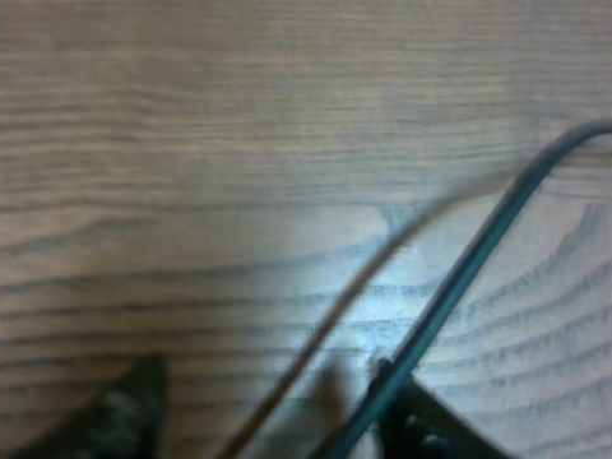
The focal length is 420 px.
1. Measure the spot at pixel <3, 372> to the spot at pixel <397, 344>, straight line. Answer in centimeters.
11.0cm.
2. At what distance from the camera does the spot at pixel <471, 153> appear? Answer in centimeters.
14.2cm.
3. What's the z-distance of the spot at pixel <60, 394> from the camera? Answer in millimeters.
107mm.
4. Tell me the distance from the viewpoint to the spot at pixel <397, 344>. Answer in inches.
4.8in.
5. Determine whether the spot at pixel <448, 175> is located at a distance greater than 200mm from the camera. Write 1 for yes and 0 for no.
0
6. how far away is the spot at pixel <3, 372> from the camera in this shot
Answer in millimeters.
106mm.
